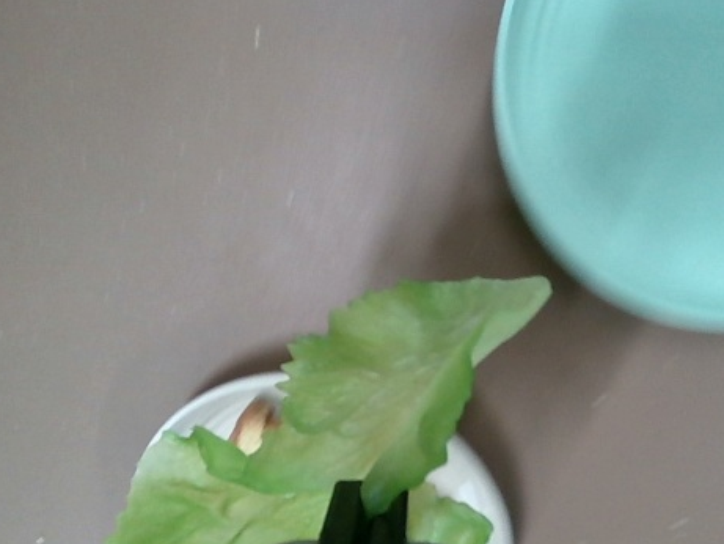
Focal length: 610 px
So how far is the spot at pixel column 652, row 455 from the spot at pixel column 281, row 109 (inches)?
They're about 9.6 in apart.
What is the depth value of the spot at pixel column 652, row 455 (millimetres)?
Estimated at 288 mm.
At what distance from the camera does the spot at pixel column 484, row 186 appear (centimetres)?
It's roughly 26.6 cm from the lens.
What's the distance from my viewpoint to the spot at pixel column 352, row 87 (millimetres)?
The depth is 265 mm.
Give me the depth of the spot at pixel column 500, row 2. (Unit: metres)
The camera is 0.244 m from the spot at pixel column 500, row 2.
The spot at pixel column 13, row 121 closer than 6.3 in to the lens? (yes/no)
no
